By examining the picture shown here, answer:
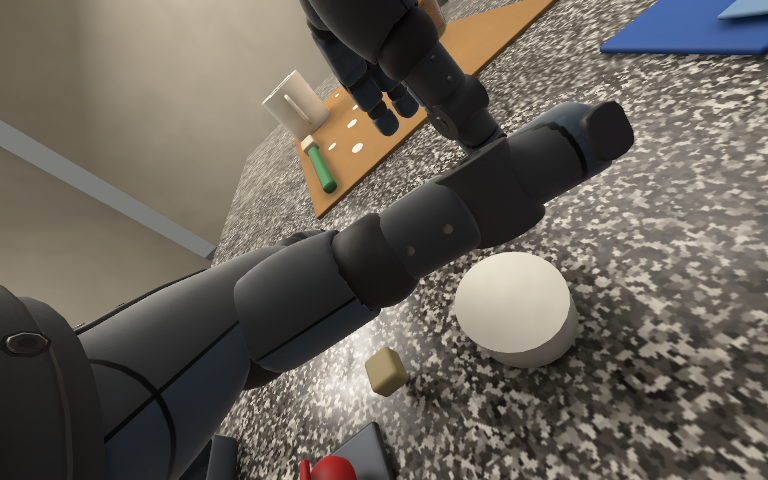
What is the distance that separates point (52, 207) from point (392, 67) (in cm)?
307.3

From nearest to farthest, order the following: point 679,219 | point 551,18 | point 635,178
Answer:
point 679,219
point 635,178
point 551,18

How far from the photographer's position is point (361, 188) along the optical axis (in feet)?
1.44

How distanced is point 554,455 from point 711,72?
28.7cm

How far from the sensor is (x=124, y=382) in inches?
1.55

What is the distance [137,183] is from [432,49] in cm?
295.1

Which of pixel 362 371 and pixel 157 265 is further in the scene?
pixel 157 265

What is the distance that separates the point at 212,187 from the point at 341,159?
2.35m

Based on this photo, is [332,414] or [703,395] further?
[332,414]

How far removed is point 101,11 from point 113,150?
880mm

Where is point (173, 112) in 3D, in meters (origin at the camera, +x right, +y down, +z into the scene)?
(-1.601, -0.970, 2.054)

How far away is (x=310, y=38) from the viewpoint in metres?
2.10

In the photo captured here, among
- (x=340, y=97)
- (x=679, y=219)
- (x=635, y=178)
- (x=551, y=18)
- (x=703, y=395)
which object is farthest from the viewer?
(x=340, y=97)

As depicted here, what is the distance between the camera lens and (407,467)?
0.551 feet

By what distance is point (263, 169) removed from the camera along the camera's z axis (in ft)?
3.51

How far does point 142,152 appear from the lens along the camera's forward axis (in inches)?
83.20

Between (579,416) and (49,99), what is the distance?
10.041 ft

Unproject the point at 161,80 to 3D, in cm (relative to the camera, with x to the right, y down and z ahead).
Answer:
(-160.2, -114.8, 194.4)

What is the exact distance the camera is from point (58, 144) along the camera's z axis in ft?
6.35

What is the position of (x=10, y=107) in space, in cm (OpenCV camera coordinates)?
(-245.3, -87.0, 177.4)

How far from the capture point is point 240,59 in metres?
2.03

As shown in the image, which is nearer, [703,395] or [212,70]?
[703,395]

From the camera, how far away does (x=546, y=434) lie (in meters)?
0.14
